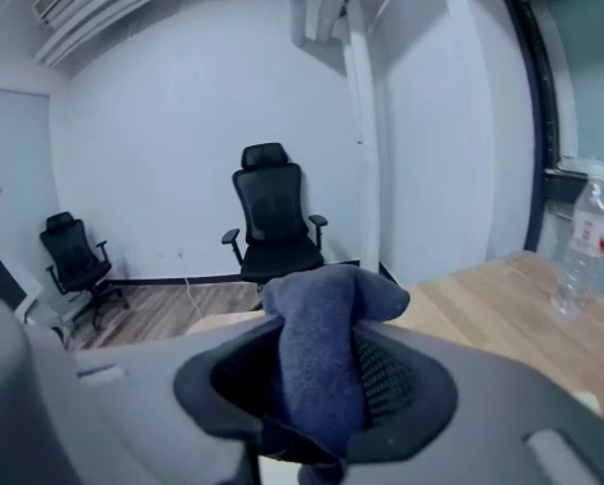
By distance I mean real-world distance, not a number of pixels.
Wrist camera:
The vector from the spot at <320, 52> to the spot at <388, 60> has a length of 63.8 cm.
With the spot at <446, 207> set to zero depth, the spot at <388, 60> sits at 11.5 cm.
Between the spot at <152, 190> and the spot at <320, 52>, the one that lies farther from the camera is the spot at <152, 190>.
